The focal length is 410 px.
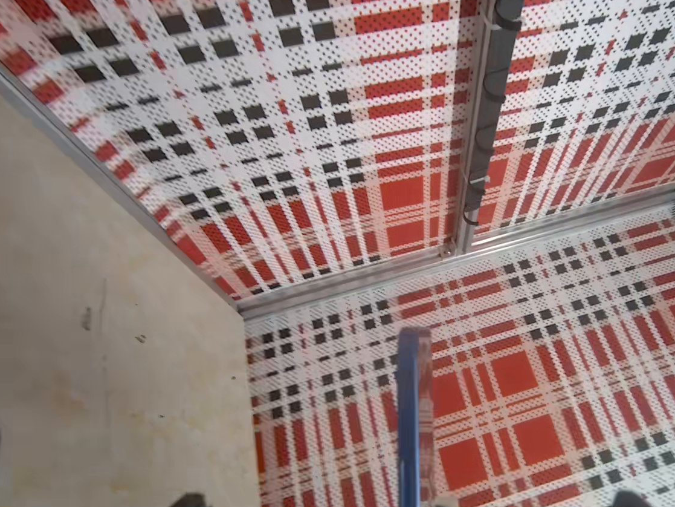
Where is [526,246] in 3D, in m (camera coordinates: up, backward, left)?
(0.014, -0.815, -0.405)

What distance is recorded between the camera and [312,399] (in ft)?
2.513

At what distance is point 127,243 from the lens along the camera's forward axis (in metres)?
0.504

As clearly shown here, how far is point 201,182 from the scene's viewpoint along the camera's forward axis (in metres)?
0.607

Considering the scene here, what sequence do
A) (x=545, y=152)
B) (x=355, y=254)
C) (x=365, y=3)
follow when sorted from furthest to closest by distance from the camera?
(x=355, y=254) > (x=545, y=152) > (x=365, y=3)

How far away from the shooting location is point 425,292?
817 mm

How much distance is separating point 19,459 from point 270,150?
39.0 centimetres

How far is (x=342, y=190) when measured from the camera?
0.648m

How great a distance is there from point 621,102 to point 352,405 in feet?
2.107

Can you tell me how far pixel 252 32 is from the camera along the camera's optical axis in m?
0.443

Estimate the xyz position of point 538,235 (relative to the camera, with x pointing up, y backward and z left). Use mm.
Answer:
(37, -809, -428)

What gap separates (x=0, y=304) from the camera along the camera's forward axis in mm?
329

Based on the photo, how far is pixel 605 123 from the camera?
590mm

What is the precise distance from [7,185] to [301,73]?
0.918 ft

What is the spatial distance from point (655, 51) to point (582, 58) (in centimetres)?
10.7

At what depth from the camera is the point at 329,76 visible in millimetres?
490

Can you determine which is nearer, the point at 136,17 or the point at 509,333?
the point at 136,17

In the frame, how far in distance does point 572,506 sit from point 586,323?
12.20 inches

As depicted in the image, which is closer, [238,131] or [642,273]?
[238,131]

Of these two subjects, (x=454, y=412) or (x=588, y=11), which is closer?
(x=588, y=11)

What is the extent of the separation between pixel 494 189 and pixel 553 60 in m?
0.238

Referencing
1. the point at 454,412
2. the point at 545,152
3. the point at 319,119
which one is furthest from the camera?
the point at 454,412

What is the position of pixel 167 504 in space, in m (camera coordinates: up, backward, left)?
(-0.239, -0.433, 0.168)
